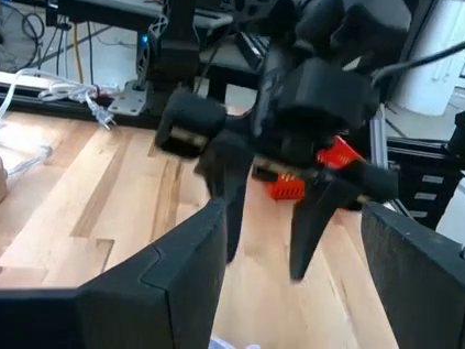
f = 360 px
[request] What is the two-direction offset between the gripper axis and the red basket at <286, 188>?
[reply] right: 1.9 cm and down: 14.9 cm
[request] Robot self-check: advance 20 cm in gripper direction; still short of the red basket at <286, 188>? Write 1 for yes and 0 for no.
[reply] 1
